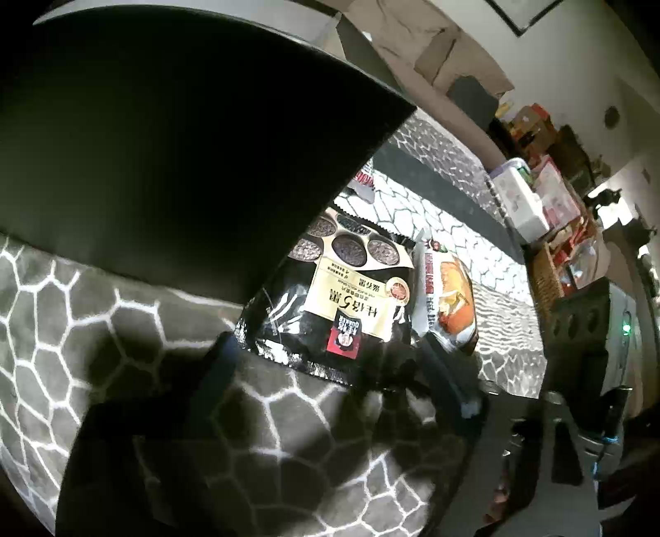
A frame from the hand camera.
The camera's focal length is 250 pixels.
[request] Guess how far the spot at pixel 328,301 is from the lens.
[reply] I'd estimate 14 cm.
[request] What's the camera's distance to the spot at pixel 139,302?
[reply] About 10 cm.
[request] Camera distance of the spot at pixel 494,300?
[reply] That's 29 cm.
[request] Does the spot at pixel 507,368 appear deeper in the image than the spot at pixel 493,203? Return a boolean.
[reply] false
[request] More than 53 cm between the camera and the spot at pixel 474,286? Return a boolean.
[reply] false
